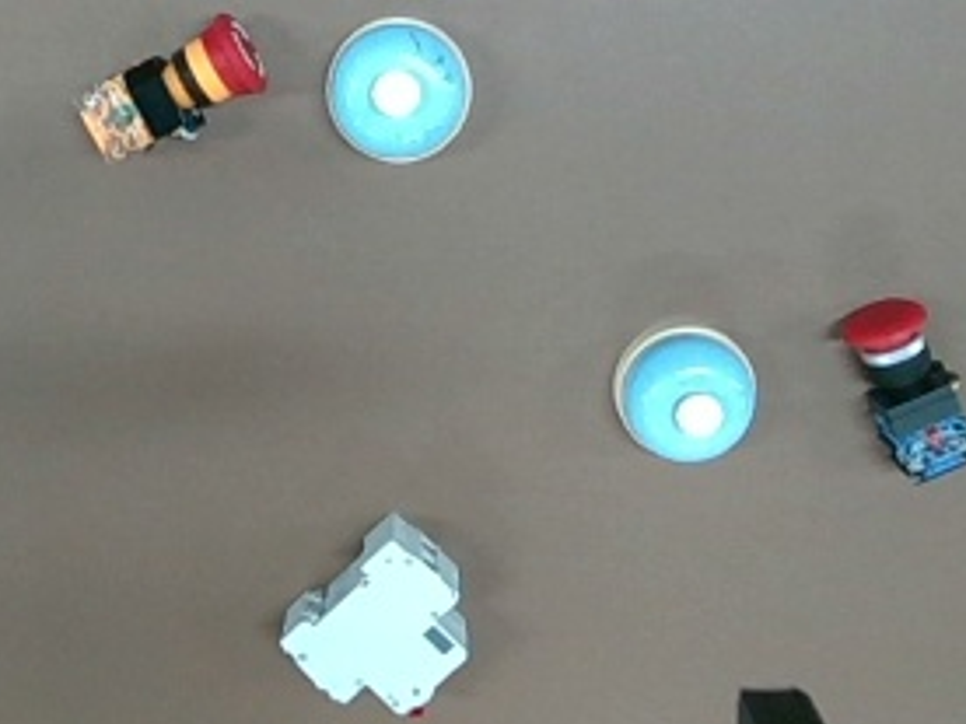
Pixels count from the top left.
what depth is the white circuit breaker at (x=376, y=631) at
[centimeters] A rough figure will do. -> Approx. 61 cm.
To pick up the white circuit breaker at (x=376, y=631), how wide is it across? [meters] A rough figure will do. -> Approx. 0.08 m.
